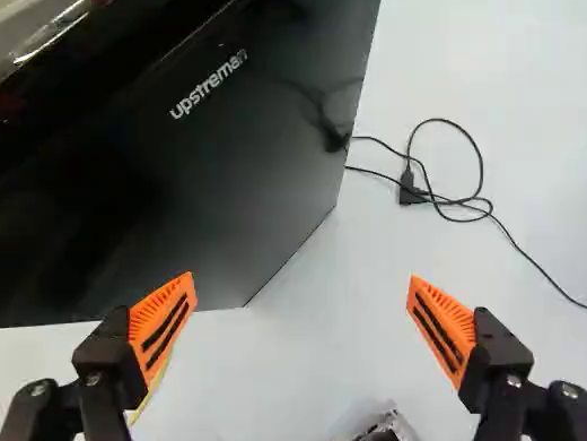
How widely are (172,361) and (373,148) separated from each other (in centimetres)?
97.7

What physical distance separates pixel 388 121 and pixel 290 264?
0.66 metres

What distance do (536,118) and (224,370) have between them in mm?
1421

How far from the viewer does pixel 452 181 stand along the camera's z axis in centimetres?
94.8

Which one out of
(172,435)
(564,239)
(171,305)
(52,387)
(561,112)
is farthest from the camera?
(561,112)

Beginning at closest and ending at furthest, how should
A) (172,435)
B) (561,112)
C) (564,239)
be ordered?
(172,435) < (564,239) < (561,112)

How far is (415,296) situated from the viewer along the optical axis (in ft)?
0.55

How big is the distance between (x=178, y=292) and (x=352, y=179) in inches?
34.64

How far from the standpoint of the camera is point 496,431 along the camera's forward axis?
0.277ft

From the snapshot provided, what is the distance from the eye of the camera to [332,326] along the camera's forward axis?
0.82 m

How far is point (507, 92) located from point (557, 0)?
24.73 inches

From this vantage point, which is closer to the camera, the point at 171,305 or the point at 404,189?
the point at 171,305

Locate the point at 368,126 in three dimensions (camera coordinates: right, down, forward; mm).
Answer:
(287, -359, 1036)

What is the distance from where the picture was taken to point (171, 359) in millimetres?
815

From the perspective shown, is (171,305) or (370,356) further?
(370,356)

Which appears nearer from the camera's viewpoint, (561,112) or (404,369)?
(404,369)

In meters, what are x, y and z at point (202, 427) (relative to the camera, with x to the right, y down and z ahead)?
(-0.257, 0.588, 0.754)

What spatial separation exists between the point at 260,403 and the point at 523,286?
886 mm

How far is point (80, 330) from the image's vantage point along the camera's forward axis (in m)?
0.86

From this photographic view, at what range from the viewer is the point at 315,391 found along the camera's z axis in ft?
2.52

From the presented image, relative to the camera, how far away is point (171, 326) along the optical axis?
15.2 cm

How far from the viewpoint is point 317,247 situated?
900 mm

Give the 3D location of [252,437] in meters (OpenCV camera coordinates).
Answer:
(-0.116, 0.608, 0.744)
